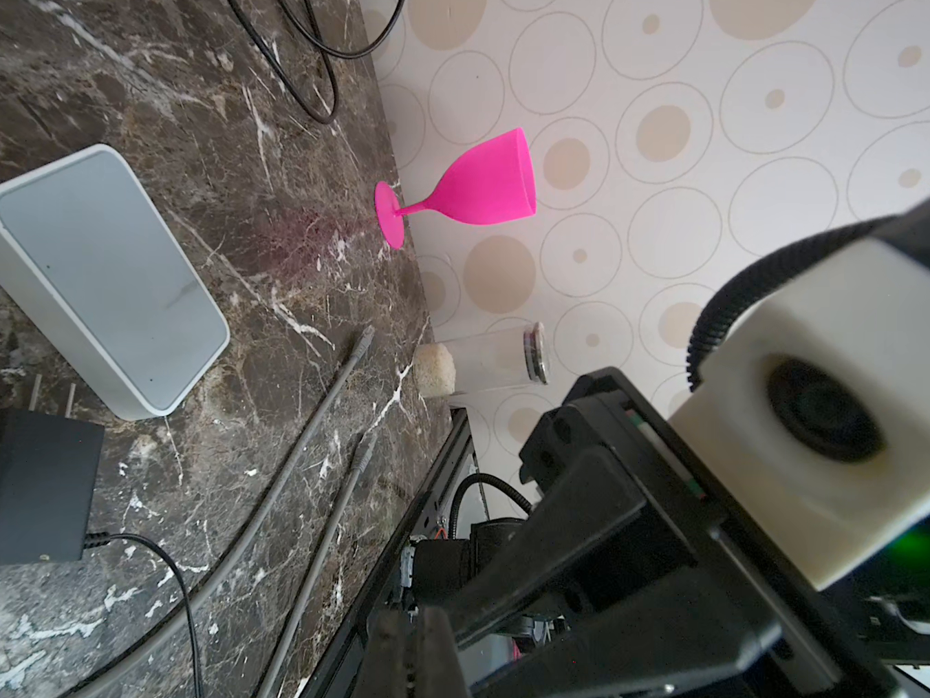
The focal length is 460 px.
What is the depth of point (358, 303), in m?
0.454
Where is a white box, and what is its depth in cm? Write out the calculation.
Pixel: (87, 280)
Edge pixels: (40, 330), (164, 221)
Span in pixels = sqrt((164 - 40)**2 + (330 - 221)**2) = 165 px
Physical span ~ 7.2 cm
Distance from the camera = focal length * physical span / span in pixels = 460 * 7.2 / 165 = 20.1 cm
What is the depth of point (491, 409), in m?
0.733
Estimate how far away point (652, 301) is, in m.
0.614
